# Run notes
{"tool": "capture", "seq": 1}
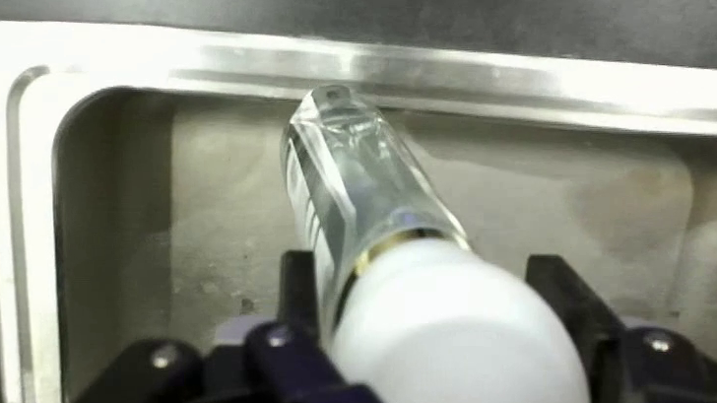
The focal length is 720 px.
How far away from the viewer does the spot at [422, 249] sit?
146 millimeters
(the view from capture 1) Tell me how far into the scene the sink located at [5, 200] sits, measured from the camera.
420 millimeters
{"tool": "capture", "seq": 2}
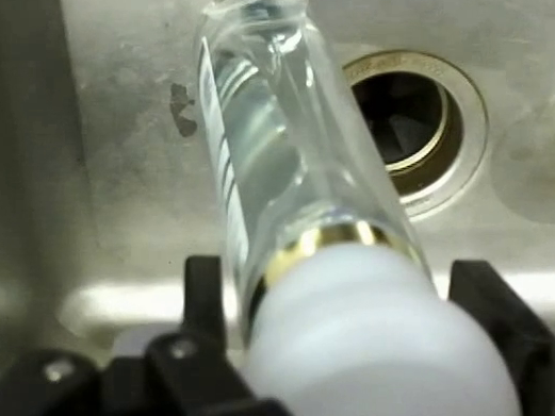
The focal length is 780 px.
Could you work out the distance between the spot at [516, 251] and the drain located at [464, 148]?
83 millimeters
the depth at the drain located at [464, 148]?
503 millimeters
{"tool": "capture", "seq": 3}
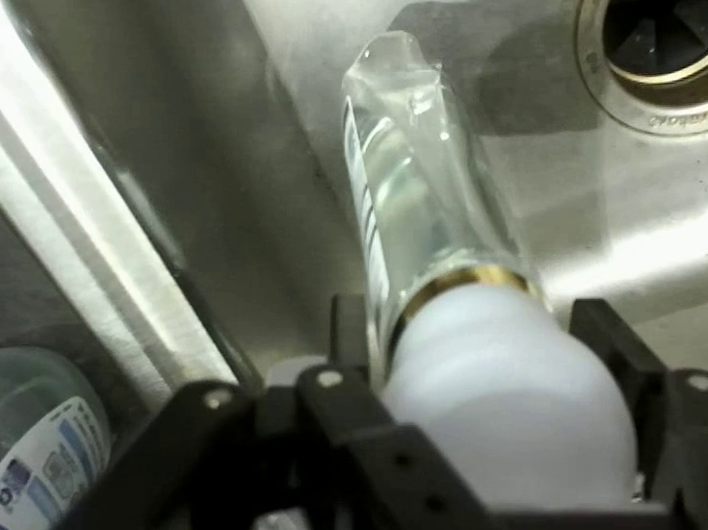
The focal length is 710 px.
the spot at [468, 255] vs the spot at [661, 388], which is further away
the spot at [468, 255]
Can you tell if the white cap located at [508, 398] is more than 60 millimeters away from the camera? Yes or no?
yes
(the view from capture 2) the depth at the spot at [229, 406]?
101 millimeters
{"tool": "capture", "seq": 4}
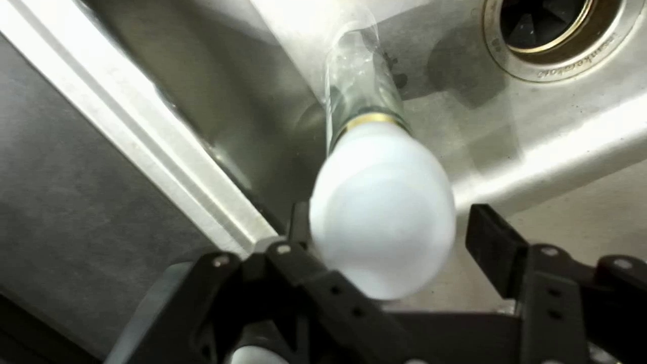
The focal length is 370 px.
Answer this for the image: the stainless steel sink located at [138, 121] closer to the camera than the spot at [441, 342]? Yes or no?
no
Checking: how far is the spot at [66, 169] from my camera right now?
228 millimeters
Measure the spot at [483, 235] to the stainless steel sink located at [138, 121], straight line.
184 millimeters
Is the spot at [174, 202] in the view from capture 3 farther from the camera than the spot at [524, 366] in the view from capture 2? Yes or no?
yes
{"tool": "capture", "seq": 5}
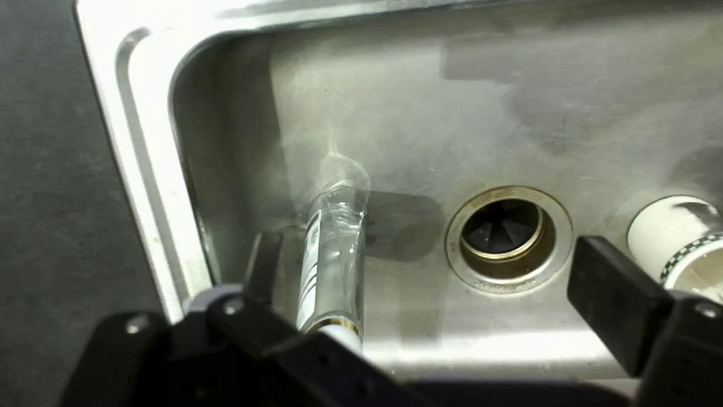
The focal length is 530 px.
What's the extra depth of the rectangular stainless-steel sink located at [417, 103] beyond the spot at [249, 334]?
337 millimeters
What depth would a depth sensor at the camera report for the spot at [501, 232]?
533 millimeters
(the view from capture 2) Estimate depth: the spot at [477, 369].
127 millimeters
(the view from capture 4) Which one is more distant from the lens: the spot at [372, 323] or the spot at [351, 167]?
the spot at [351, 167]
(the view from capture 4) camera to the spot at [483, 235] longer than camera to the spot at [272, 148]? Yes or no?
no
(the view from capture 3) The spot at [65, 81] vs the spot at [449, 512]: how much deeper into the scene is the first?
148 millimeters
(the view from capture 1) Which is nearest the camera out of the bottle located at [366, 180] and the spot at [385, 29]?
the bottle located at [366, 180]
